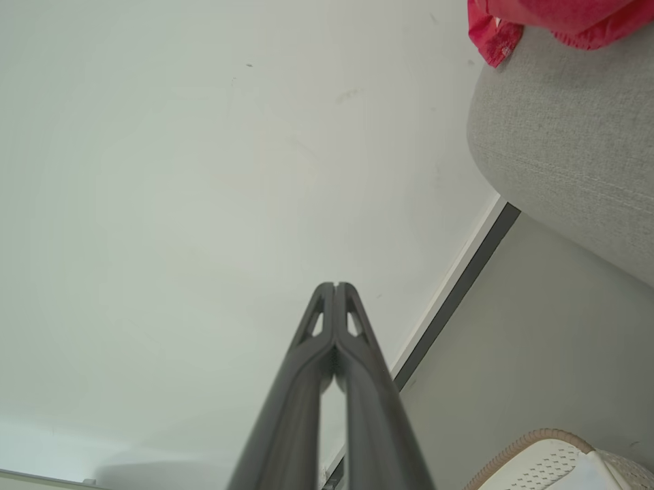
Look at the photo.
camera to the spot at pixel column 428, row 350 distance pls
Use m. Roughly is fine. 0.84 metres
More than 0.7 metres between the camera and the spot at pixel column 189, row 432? Yes
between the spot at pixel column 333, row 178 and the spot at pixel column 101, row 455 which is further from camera The spot at pixel column 101, row 455
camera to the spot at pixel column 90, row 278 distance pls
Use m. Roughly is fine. 0.68 metres
